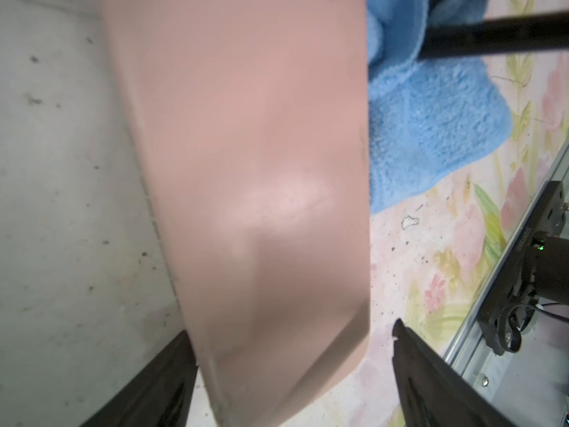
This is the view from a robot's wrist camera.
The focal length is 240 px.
How much depth separates the pink eyeglass case at (248, 148) from the surface at (125, 239)?
Answer:
2.2 centimeters
Depth of the surface at (111, 139) from the viewer?
Answer:
7.9 centimeters
which is nearer, the surface at (452, 239) or the surface at (171, 402)
Answer:
The surface at (171, 402)
Along the viewing direction, how far away is the surface at (512, 396)?
Answer:
30.4 centimeters
what is distance of the surface at (434, 120) to the camera
Answer:
8.6 centimeters
Checking: how far is the surface at (376, 289) from my camera right now?
Answer:
15.2 centimeters
If you stretched a string from the surface at (512, 396) straight to the pink eyeglass case at (248, 148), how long would it be?
Answer:
46.1 centimeters
